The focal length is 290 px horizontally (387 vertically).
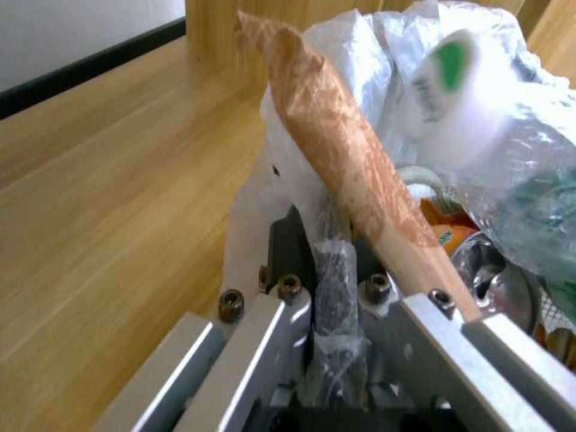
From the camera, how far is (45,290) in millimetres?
306

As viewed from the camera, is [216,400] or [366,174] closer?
[216,400]

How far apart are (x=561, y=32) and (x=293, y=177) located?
1.176 m

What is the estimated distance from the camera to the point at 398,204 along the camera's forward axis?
0.106 metres

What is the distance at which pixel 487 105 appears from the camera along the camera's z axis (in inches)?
6.15

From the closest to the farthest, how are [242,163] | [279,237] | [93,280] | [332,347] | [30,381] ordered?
[332,347] < [279,237] < [30,381] < [93,280] < [242,163]

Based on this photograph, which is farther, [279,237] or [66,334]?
[66,334]

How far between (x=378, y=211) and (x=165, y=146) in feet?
1.350

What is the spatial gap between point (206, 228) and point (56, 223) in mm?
173

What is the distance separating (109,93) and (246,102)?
0.228 m

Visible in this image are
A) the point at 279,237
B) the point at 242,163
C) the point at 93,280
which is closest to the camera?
the point at 279,237

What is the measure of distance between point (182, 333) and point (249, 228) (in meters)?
0.083

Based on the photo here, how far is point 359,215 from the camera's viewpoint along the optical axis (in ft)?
0.349

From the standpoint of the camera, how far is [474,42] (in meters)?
0.151

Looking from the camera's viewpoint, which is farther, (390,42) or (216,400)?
(390,42)

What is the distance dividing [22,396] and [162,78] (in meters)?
0.411

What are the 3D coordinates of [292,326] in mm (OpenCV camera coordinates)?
(2, 27, 95)

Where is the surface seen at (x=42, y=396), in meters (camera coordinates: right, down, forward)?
(-0.219, 0.124, 0.260)

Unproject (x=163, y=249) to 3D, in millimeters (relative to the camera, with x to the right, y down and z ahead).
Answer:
(-150, 33, 359)

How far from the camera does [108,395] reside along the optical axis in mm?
272

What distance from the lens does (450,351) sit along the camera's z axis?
70 millimetres

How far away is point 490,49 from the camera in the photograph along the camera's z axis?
155mm

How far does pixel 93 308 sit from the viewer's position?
30.7 cm
